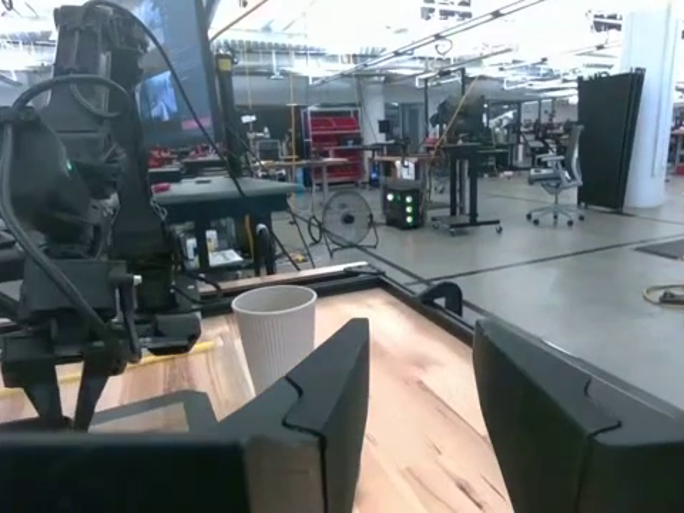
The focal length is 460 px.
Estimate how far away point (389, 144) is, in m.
4.98
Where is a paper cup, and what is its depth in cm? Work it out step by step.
Position in the image: (272, 335)
Opposite edges: (243, 344), (316, 326)
Apparent size = √((316 - 243)² + (344 - 326)²) = 75 px
Real size ≈ 7.1 cm
Depth = focal length · real size / apparent size = 460 · 7.1 / 75 = 43.5 cm
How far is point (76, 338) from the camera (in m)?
0.32
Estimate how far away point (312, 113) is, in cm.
513.4
